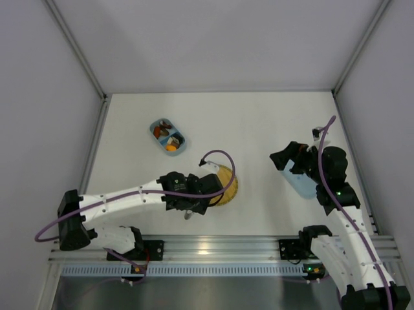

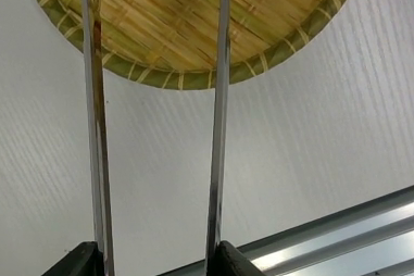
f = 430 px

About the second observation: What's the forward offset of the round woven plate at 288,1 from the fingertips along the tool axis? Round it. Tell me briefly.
Around 13 cm to go.
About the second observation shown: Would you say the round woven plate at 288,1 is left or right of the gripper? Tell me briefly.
Right, judging by the image.
